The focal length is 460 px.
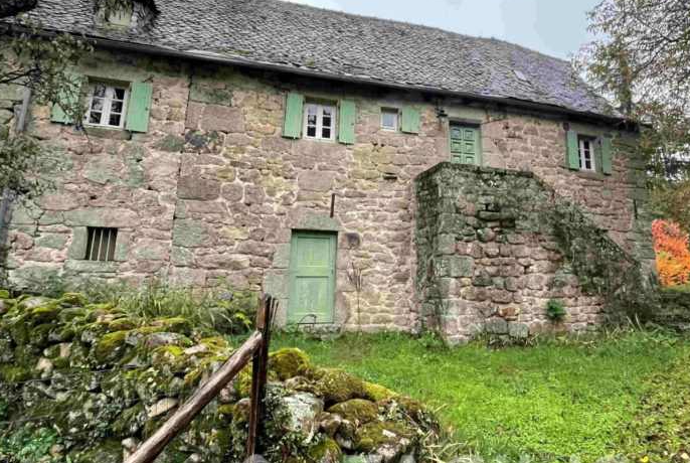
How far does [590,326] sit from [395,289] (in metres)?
3.47

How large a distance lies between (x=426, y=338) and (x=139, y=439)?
489 cm

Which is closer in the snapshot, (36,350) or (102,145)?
(36,350)

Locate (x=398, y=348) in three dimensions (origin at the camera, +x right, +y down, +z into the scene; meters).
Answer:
(0.89, 1.74, 7.15)

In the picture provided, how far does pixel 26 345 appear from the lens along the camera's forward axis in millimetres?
4547

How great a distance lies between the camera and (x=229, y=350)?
3.70 meters

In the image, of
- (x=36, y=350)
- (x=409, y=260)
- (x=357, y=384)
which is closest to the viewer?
(x=357, y=384)

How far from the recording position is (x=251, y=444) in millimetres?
2713

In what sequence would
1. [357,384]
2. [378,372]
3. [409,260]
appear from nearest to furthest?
[357,384] → [378,372] → [409,260]

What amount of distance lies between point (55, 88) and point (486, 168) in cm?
591

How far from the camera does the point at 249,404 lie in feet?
9.55

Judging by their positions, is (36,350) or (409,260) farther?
(409,260)

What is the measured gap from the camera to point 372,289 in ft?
28.2

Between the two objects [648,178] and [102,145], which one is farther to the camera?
[648,178]

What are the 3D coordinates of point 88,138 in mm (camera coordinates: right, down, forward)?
(-3965, -1541, 8052)

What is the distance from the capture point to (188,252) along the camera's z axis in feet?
26.8

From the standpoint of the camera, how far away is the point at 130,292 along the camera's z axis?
7657mm

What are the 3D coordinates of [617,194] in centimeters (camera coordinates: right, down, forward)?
(629, -84, 972)

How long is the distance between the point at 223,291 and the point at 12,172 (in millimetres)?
3563

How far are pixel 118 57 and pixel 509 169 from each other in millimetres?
6959

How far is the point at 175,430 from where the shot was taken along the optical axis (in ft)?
6.91

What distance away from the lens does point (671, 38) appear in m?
8.05

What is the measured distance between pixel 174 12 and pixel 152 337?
26.0 feet
